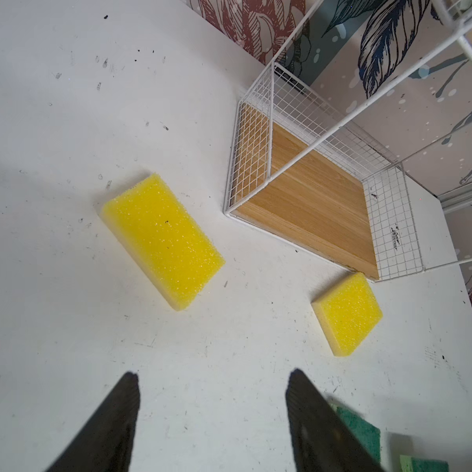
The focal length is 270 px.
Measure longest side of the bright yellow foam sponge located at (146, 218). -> ~11.4cm.
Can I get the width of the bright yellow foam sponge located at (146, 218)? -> ~7.0cm.
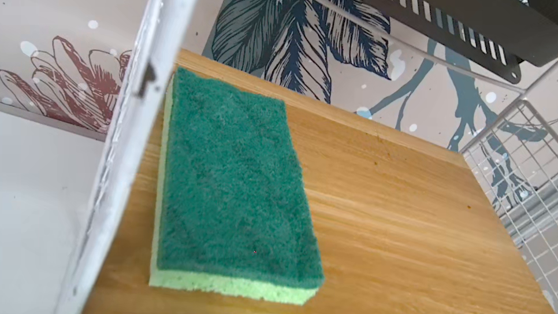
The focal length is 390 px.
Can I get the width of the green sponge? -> ~7.2cm.
